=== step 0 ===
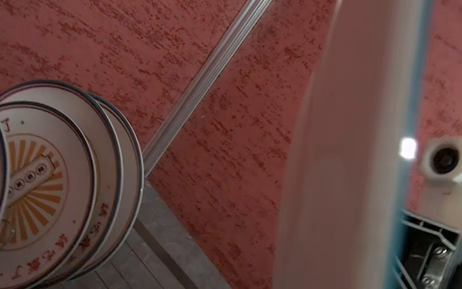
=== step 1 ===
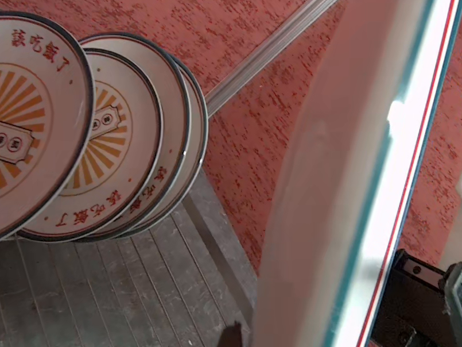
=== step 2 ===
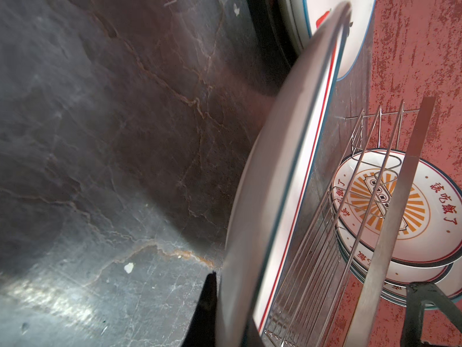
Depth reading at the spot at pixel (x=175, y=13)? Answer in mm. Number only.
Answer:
110
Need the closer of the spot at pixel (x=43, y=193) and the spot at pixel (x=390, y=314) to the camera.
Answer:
spot at pixel (x=43, y=193)
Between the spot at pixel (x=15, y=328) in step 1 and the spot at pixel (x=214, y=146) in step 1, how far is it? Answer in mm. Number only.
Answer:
648
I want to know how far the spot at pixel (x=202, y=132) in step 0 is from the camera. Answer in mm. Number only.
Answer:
894
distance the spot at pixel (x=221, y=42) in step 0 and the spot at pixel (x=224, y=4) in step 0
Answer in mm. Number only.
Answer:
87
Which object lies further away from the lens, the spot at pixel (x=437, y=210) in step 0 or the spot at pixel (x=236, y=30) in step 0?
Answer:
spot at pixel (x=236, y=30) in step 0
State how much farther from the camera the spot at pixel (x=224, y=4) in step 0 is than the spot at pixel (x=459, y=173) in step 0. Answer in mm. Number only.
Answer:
577
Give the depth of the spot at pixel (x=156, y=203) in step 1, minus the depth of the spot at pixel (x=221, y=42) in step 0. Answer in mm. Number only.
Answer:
-516
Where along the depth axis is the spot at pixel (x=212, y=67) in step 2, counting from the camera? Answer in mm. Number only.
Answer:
137
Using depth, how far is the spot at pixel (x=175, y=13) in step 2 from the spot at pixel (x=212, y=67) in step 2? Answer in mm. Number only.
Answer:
37
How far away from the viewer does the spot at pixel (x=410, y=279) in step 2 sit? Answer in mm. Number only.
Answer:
331
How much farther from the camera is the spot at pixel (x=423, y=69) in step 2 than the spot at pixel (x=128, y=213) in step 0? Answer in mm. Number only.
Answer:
82
